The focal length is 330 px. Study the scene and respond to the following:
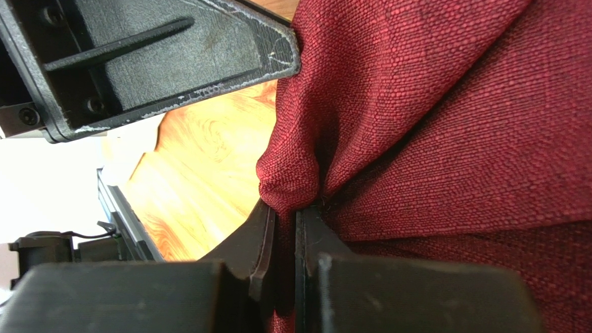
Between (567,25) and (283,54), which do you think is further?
(283,54)

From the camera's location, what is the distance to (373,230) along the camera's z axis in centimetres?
11.9

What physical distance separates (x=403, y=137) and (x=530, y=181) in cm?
3.6

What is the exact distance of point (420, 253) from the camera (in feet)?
0.36

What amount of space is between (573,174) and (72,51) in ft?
0.49

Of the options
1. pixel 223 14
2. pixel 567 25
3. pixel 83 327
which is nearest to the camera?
pixel 83 327

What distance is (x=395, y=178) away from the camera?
10.9 centimetres

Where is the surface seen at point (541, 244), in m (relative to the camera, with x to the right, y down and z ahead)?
(0.063, 0.020, 0.085)

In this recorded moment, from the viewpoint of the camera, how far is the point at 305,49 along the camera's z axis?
0.331ft

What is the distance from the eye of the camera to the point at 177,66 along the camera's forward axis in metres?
0.11

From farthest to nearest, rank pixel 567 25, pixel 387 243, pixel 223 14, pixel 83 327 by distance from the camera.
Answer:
pixel 387 243 > pixel 223 14 > pixel 567 25 > pixel 83 327

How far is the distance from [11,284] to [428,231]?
1.594 ft

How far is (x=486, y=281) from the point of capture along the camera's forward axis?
0.03 meters

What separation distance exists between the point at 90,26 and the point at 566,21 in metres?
0.14

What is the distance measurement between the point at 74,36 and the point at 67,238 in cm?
45.7

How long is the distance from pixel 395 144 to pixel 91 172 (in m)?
0.79

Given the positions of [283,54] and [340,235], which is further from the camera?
[340,235]

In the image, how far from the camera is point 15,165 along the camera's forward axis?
2.073 ft

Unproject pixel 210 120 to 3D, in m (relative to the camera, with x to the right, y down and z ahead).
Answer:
(-0.064, -0.034, 0.239)

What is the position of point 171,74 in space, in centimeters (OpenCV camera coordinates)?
(-4.2, -3.1, 10.8)

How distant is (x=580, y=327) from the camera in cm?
8.1

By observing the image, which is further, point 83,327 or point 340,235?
point 340,235

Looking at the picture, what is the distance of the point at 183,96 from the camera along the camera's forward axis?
10.8 centimetres
